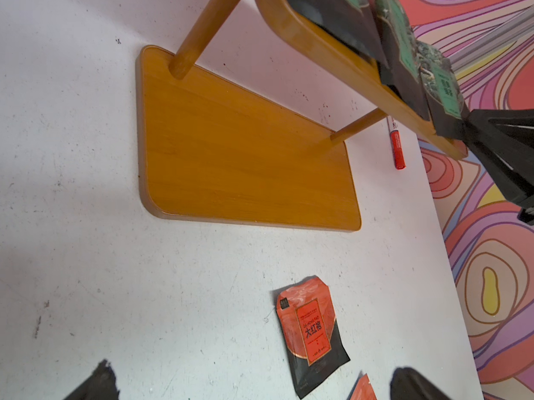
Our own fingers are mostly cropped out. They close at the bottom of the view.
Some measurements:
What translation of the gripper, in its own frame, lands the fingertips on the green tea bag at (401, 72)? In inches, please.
right: 3.7 inches, up: 3.4 inches, forward: 5.5 inches
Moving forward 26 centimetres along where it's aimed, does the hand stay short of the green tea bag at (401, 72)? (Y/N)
N
